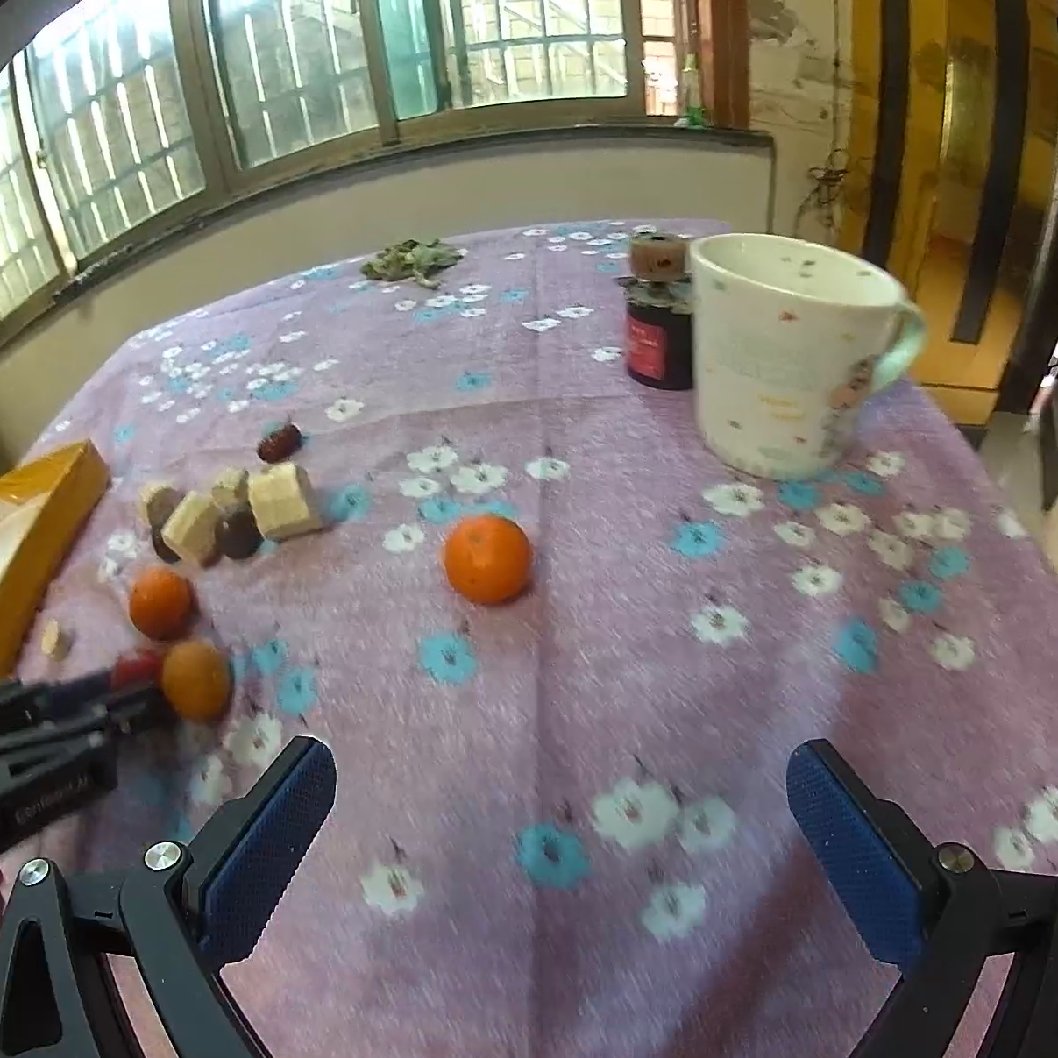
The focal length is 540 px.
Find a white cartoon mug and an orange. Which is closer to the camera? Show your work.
White cartoon mug: at (803, 330), depth ≈ 17.7 cm
Orange: at (486, 556), depth ≈ 20.0 cm
Depths: 17.7 < 20.0
Closer: white cartoon mug
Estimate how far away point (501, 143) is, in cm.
90.2
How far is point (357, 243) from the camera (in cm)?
104.1
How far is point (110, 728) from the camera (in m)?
0.149
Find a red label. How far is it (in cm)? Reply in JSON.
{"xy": [642, 337], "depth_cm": 28.7}
